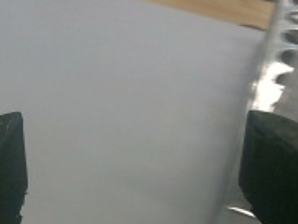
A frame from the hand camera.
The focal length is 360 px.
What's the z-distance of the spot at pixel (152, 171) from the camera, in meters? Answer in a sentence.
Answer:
Relative to the camera, the spot at pixel (152, 171) sits at a depth of 0.238 m.
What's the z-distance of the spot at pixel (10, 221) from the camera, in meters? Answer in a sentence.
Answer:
Relative to the camera, the spot at pixel (10, 221) sits at a depth of 0.083 m.
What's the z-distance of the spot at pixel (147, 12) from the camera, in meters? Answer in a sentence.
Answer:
Relative to the camera, the spot at pixel (147, 12) sits at a depth of 0.378 m.
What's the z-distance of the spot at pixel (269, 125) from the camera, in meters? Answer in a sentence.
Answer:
Relative to the camera, the spot at pixel (269, 125) sits at a depth of 0.095 m.
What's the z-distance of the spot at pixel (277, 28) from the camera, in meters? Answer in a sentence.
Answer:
Relative to the camera, the spot at pixel (277, 28) sits at a depth of 0.239 m.
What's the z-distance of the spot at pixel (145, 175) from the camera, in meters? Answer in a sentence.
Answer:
Relative to the camera, the spot at pixel (145, 175) sits at a depth of 0.236 m.
